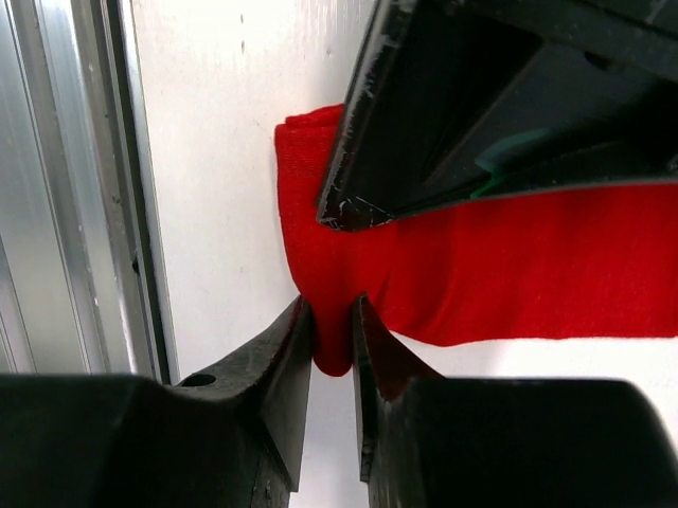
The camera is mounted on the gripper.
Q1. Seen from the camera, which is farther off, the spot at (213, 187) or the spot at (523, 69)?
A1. The spot at (213, 187).

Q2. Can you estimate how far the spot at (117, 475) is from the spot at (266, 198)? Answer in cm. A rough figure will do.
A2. Approx. 12 cm.

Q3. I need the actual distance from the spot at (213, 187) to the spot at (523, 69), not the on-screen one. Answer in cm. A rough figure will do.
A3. Approx. 11 cm.

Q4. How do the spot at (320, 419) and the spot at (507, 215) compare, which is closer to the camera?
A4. The spot at (507, 215).

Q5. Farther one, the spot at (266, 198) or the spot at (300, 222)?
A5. The spot at (266, 198).

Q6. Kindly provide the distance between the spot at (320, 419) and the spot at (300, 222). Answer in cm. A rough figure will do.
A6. Approx. 10 cm.

